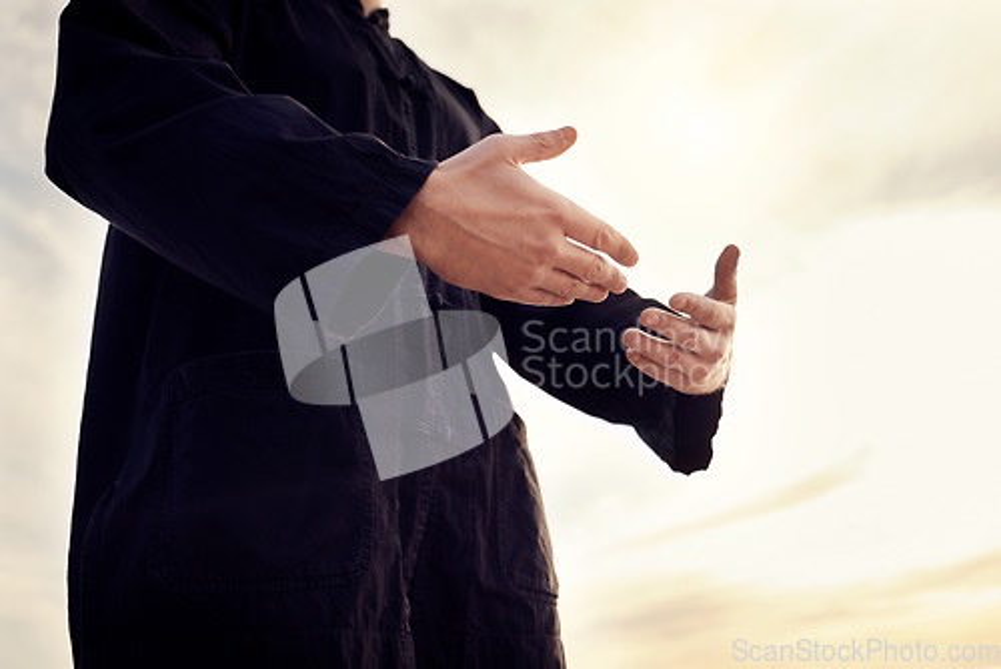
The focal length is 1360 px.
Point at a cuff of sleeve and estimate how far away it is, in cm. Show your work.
Location: (685, 431)
Edges: (665, 461), (719, 389)
Span in pixels = √((719 − 665)² + (461 − 389)²) = 90 px
Physical span ≈ 9.0 cm
Depth = focal length × physical span / span in pixels = 1360 × 9.0 / 90 = 136.0 cm
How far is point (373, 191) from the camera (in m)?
1.007
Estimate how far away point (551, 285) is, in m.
1.034
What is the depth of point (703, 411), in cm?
134.0
